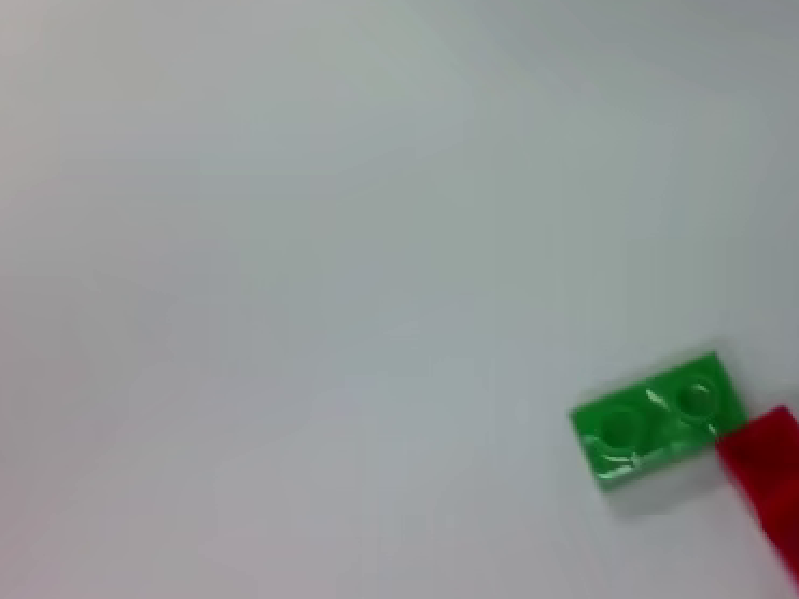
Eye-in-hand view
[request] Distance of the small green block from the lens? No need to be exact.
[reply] 25 centimetres
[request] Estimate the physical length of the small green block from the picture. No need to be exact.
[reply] 3 centimetres
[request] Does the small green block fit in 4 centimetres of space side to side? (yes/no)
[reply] yes
